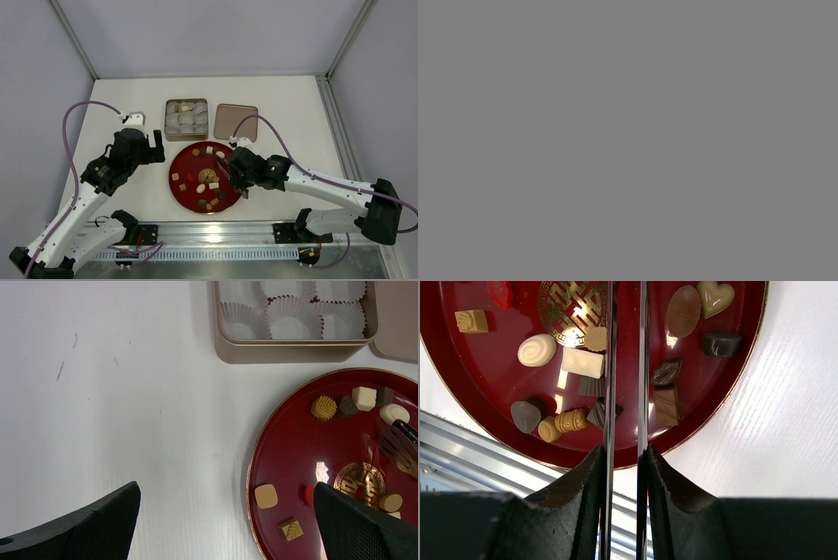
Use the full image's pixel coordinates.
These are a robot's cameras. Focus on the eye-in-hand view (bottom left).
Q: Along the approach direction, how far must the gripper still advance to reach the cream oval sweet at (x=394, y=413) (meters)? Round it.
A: About 0.19 meters
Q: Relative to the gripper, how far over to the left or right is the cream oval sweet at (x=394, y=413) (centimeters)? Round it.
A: Right 21 centimeters
